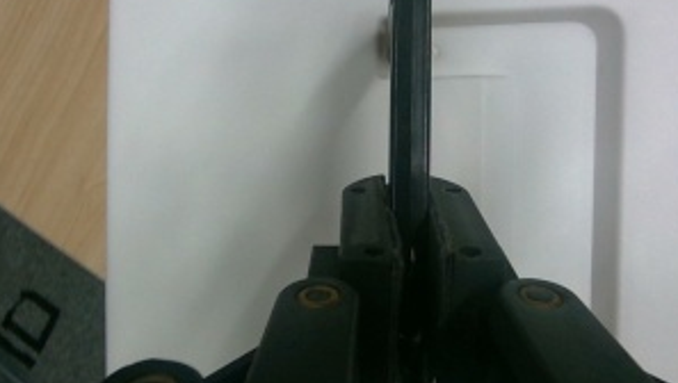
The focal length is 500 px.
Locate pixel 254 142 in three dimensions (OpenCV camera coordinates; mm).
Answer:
(-32, -18, 188)

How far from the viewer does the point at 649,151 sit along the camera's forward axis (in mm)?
163

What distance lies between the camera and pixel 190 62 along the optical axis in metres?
0.193

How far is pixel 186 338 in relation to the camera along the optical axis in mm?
196

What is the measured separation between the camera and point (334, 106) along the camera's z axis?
0.182 m

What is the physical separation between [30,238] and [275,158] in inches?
46.40

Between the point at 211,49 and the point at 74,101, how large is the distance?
23.8 cm

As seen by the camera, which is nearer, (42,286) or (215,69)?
(215,69)

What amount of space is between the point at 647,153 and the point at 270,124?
0.433 feet

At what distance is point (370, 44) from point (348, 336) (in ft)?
0.439

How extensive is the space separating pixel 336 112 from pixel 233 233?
60 millimetres

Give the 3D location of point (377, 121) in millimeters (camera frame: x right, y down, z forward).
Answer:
(14, -25, 178)

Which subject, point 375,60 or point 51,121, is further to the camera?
point 51,121

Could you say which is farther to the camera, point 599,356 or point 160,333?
point 160,333

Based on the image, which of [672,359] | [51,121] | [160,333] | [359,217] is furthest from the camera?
[51,121]

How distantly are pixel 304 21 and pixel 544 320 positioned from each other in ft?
0.480

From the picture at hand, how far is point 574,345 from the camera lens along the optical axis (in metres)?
0.062

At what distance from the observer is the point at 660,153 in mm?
162

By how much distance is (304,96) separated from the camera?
184mm

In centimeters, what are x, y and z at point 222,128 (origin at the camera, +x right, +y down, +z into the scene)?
(-4.4, -2.4, 19.1)

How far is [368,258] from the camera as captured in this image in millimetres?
80

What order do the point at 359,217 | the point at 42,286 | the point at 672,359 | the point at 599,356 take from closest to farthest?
the point at 599,356 < the point at 359,217 < the point at 672,359 < the point at 42,286

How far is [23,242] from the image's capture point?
114.6 cm
